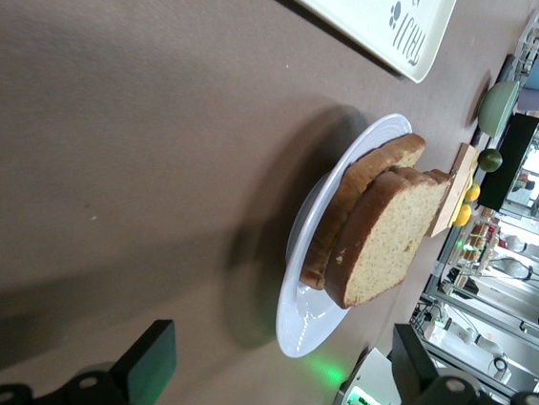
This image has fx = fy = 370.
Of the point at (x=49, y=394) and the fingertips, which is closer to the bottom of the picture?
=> The point at (x=49, y=394) is closer to the bottom edge than the fingertips.
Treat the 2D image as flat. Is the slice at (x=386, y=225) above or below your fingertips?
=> The slice at (x=386, y=225) appears above the fingertips in the 2D image.
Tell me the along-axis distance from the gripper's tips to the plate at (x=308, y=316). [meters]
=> It's 0.152 meters.
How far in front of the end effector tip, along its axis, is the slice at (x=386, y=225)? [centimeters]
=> Roughly 8.9 centimeters ahead of the tips.
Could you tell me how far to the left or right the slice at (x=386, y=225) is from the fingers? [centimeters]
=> Something like 6.3 centimeters right.
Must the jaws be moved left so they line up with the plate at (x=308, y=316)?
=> no
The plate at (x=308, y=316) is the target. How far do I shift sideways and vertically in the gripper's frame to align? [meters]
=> Shift 0.010 meters right and 0.049 meters down.
